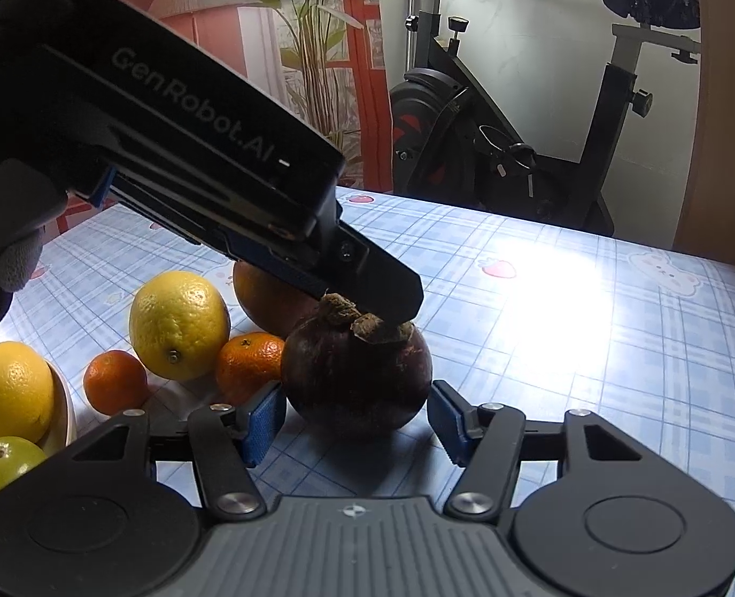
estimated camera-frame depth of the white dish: 15.1 centimeters
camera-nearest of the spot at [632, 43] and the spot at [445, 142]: the spot at [632, 43]
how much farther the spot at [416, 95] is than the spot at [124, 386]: 85.9 centimeters
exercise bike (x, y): [484, 105]
